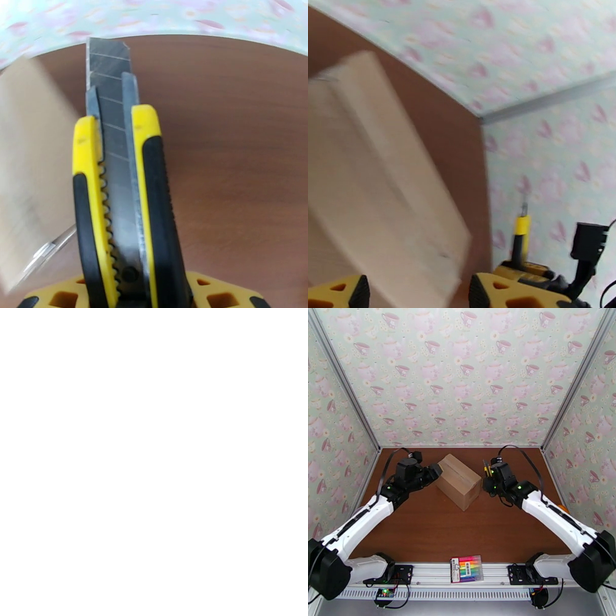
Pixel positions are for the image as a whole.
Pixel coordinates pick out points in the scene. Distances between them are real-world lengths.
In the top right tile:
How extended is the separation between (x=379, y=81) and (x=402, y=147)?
65 mm

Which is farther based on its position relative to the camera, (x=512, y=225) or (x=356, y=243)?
(x=512, y=225)

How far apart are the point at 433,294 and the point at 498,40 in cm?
53.9

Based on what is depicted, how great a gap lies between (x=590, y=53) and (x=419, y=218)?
25.79 inches

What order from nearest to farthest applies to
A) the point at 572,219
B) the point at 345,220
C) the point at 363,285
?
1. the point at 363,285
2. the point at 345,220
3. the point at 572,219

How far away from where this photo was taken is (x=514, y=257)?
0.911 feet

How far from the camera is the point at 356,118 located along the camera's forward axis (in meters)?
0.182

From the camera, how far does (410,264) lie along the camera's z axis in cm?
19.8

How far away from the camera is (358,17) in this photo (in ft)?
1.424

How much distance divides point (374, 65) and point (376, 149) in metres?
0.083

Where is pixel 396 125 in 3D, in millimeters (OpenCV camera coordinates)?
(-58, -26, 226)

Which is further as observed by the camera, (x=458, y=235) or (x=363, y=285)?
(x=458, y=235)

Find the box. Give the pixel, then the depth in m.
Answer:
[348,195], 0.163 m

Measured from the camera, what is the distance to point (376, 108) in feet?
0.676

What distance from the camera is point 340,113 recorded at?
17.0 cm

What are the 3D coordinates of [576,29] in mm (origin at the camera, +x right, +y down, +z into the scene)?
(293, -298, 524)

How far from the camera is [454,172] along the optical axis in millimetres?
620

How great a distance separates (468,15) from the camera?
48.1cm
